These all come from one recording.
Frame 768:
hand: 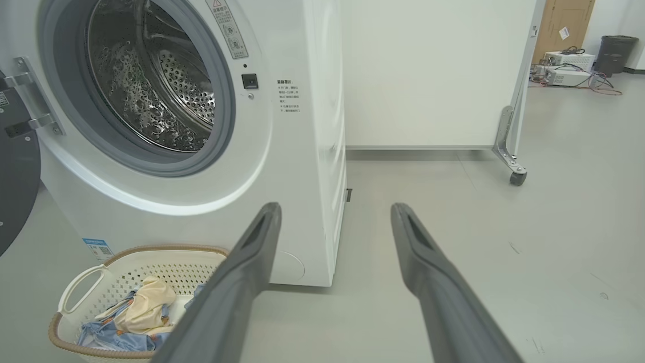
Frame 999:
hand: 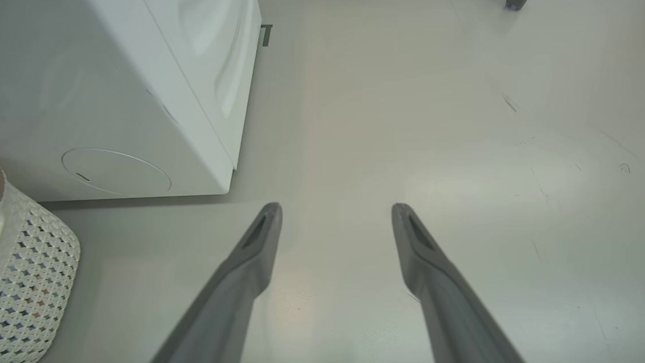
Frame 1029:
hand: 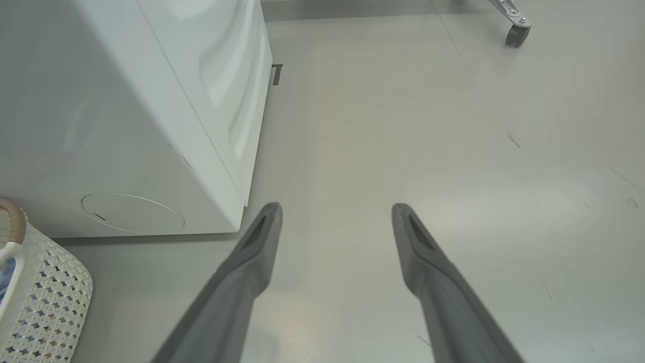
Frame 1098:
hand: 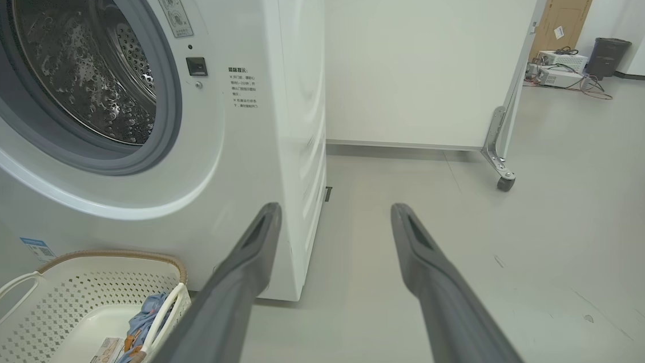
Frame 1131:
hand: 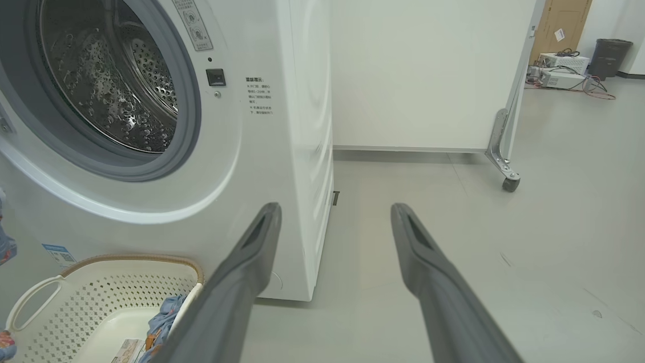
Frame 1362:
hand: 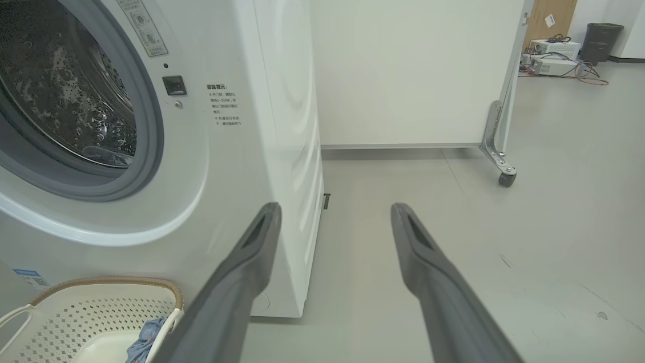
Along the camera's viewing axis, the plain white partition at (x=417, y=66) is 86.7 cm out.
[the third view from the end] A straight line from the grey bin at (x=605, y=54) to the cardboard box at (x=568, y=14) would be 47.0 cm long.
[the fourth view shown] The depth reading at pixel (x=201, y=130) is 37.5 cm.
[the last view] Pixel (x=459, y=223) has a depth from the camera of 74.0 cm.
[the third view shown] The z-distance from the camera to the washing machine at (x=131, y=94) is 19.7 cm.
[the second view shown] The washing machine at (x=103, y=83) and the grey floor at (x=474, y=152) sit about 45.8 cm from each other.
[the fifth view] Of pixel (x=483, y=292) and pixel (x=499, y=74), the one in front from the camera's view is pixel (x=483, y=292).
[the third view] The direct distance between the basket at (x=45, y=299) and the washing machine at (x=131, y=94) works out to 25.4 cm.
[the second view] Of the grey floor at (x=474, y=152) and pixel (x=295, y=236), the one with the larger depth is the grey floor at (x=474, y=152).
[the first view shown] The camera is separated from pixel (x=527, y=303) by 54.4 cm.
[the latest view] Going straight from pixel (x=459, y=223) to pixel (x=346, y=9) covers 66.3 cm.
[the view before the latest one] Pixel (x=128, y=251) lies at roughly 52.3 cm from the camera.
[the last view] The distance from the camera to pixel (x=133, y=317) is 50.4 cm.
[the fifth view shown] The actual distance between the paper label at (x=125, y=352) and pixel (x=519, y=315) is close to 76.7 cm.
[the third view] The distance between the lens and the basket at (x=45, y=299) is 27.2 cm.
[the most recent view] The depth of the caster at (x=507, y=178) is 84.4 cm.
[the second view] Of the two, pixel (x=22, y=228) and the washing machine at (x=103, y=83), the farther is pixel (x=22, y=228).
